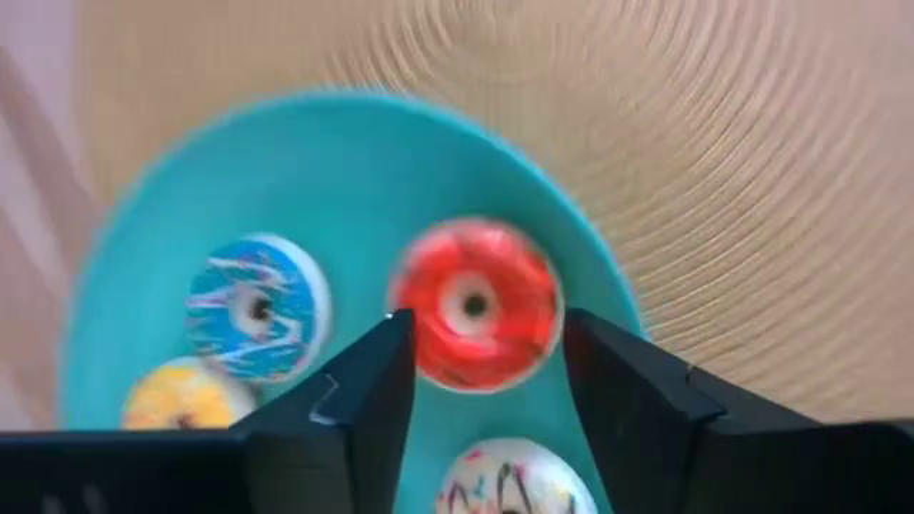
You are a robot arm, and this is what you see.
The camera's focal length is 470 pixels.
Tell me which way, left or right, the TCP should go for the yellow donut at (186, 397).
I'm going with left.
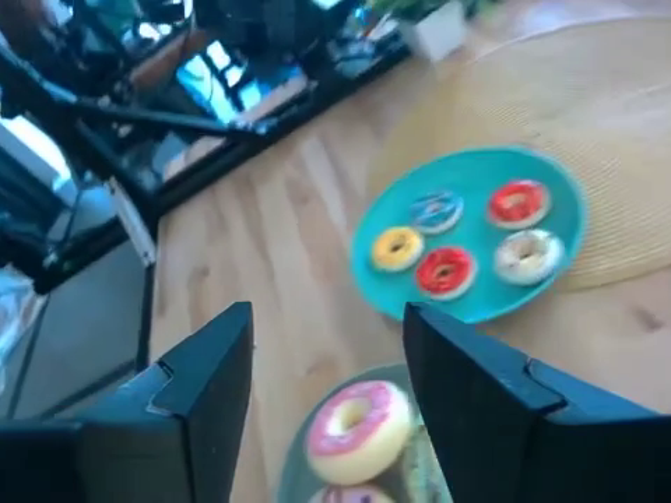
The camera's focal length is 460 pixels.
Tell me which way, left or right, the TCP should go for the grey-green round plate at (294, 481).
I'm going with left.
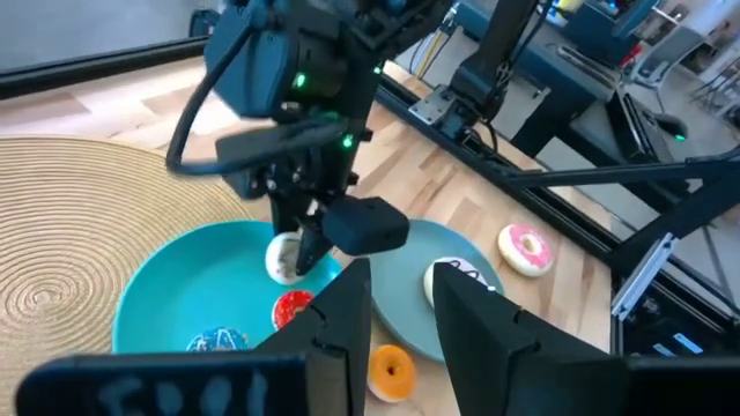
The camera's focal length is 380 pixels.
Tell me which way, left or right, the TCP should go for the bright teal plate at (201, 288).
I'm going with left.
